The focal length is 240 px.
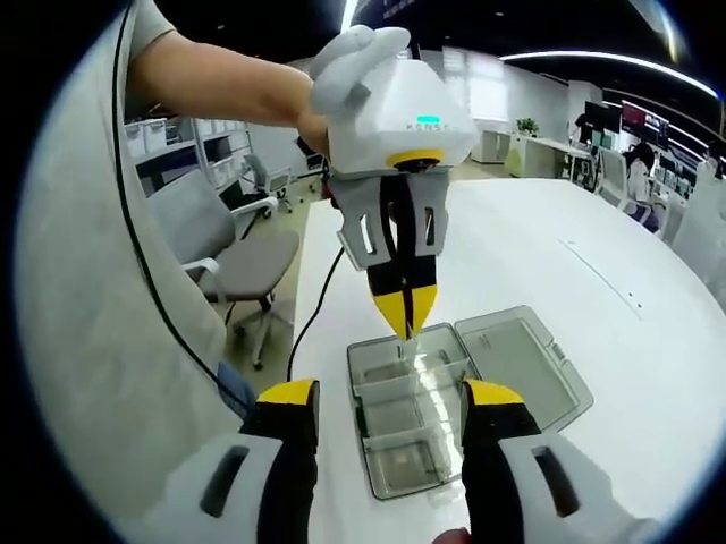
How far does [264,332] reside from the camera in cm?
125.5

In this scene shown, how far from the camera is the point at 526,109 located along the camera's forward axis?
11.483 feet

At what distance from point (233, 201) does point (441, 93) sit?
9.433ft

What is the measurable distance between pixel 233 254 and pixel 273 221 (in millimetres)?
1802

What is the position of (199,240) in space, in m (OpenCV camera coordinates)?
(-0.895, -0.173, 0.922)

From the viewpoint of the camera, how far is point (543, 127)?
144.10 inches

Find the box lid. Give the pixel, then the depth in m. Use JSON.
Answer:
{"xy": [525, 362], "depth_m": 0.233}

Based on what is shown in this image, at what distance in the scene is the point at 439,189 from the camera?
0.156 m

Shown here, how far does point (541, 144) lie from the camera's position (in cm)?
282.3

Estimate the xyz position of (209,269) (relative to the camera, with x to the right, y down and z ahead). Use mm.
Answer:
(-609, -24, 693)

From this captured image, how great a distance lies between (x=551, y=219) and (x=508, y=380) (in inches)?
21.21

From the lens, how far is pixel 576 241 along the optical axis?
436mm

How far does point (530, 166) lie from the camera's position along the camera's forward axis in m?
3.061

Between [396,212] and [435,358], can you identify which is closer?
[396,212]

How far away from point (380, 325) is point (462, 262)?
0.198 meters

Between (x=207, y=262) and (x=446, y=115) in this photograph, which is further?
(x=207, y=262)

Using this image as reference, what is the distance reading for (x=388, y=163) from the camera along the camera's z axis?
101mm

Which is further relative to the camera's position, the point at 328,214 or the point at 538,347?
the point at 328,214
